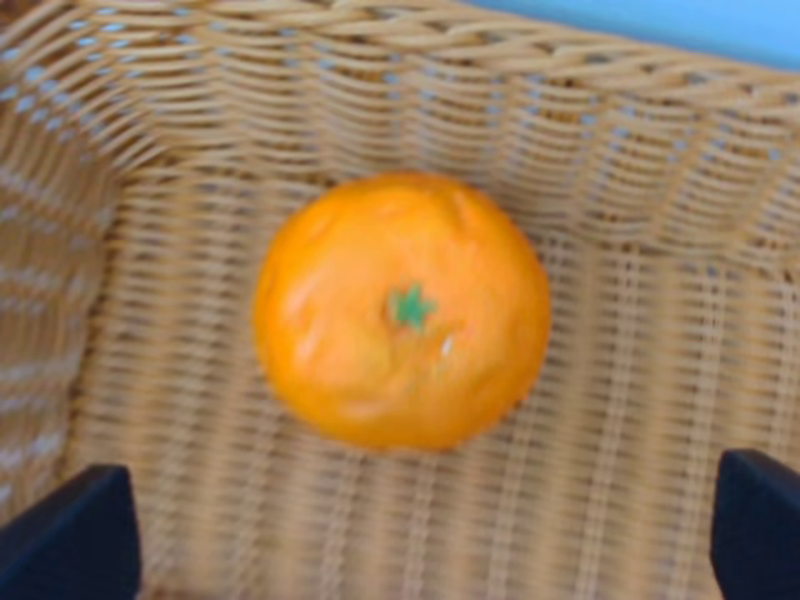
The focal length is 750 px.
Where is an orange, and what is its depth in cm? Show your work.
Pixel: (401, 305)
Edges: (253, 307), (549, 314)
Size in the image = sqrt((549 - 253)^2 + (314 - 307)^2) = 296 px
Actual size ≈ 7.4 cm
Distance from the camera = focal length * actual size / size in the image = 750 * 7.4 / 296 = 18.8 cm
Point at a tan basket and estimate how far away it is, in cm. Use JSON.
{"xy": [168, 128], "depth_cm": 22.4}
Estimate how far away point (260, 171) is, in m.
0.236
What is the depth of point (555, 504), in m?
0.227
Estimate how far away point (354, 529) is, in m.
0.225
